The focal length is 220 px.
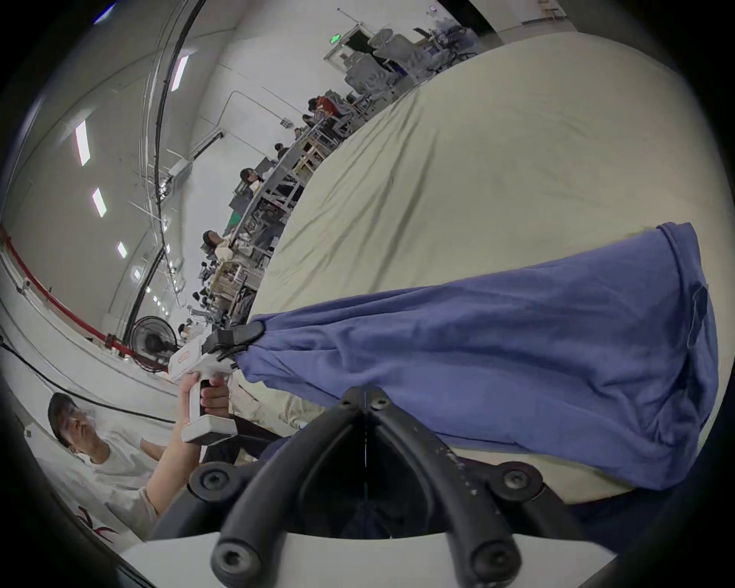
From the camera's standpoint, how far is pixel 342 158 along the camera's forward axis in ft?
3.01

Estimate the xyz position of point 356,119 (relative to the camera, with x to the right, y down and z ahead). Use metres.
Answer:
(-0.245, -3.797, 3.742)

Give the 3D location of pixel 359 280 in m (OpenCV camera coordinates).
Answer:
(-0.014, -0.026, 0.396)

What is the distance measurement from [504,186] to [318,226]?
57.8 cm

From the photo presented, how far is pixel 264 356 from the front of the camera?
12.16 inches

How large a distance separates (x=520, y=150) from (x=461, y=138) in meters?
0.15

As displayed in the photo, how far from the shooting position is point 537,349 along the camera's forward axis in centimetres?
14.7

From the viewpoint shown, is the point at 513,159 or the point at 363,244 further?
the point at 363,244

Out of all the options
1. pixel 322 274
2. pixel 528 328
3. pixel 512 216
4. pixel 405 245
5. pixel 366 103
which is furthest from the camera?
pixel 366 103

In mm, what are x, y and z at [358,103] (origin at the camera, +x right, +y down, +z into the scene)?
(-212, -4317, 3697)

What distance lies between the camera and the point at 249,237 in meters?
2.28

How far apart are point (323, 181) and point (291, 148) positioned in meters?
1.07

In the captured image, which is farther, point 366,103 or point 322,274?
point 366,103

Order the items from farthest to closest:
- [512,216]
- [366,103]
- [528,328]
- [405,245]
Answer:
[366,103], [405,245], [512,216], [528,328]

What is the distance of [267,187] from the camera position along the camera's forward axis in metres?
1.53

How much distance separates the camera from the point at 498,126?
0.28 metres

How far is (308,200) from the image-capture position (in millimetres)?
1010

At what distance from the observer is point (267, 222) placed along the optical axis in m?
2.30

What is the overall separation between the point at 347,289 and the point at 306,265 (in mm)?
260

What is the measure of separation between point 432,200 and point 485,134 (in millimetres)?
188

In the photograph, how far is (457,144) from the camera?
0.35 meters

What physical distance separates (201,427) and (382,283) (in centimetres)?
36.8

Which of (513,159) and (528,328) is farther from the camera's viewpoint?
(513,159)
